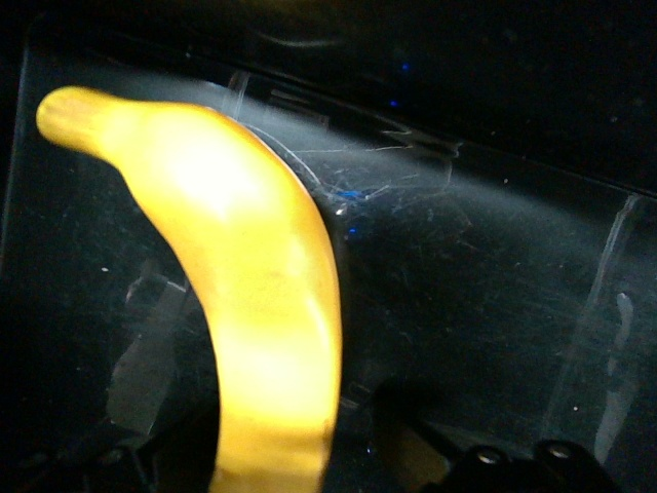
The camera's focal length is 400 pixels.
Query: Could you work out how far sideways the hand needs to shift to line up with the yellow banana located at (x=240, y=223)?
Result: Left by 1.2 centimetres
